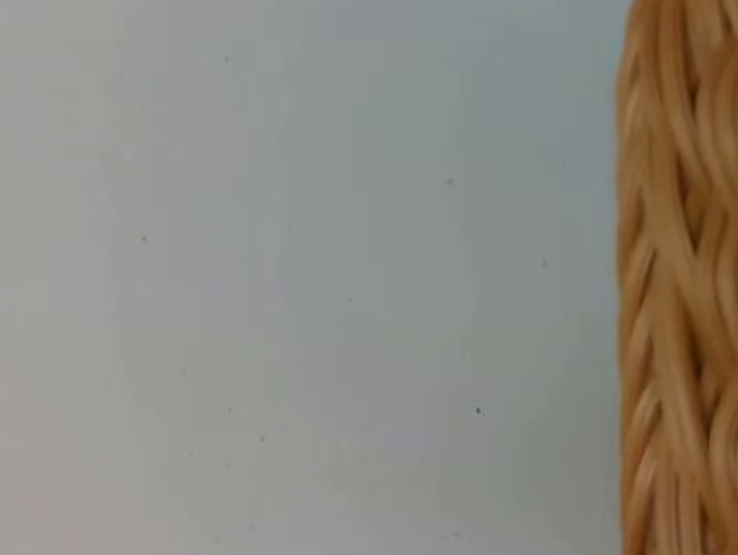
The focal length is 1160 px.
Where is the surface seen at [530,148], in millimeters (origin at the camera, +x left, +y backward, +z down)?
(-47, -332, -37)

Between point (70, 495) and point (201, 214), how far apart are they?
7.2 cm

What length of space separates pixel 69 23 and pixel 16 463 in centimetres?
10.1

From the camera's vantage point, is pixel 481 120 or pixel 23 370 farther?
pixel 481 120

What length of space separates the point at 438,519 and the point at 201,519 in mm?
64

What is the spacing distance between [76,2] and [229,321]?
0.08m

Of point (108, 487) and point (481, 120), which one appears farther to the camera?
point (481, 120)

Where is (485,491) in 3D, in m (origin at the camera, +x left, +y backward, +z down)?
(-0.031, -0.312, 0.058)

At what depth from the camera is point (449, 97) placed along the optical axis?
0.32 metres

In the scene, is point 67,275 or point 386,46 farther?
point 386,46

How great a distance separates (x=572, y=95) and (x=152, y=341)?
146 millimetres

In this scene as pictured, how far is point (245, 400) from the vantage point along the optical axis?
0.933 feet

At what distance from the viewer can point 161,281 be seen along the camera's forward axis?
27.9cm

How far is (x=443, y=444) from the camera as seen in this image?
0.31m

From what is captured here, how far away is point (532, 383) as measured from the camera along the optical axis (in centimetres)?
32.3

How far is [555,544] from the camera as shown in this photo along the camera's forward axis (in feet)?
1.05

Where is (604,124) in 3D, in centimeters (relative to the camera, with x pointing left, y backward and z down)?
(-7.1, -34.6, -4.6)

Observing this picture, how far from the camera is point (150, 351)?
0.28m

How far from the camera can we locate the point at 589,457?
1.078 feet

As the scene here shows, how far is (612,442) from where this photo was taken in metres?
0.33

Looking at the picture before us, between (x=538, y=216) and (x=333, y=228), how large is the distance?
0.07 meters
